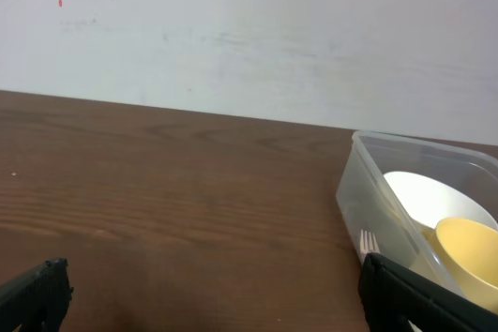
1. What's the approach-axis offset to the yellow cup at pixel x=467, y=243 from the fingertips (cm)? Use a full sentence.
The remaining forward travel before the fingers are even with the yellow cup at pixel x=467, y=243 is 13.7 centimeters.
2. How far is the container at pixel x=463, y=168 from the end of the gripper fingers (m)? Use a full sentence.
Measured from the fingertips, the container at pixel x=463, y=168 is 0.449 meters away.
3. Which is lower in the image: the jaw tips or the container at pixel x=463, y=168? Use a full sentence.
In the image, the jaw tips appear lower than the container at pixel x=463, y=168.
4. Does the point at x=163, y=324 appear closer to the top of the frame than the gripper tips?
No.
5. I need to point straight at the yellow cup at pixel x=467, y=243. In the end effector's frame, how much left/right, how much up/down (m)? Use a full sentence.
To center the yellow cup at pixel x=467, y=243 on the tool axis, the gripper moves 0.228 meters to the right and 0.107 meters down.
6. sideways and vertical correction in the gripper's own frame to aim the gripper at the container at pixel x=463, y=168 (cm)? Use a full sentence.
The sideways and vertical offset from the gripper's axis to the container at pixel x=463, y=168 is 33.4 centimeters to the right and 10.6 centimeters down.
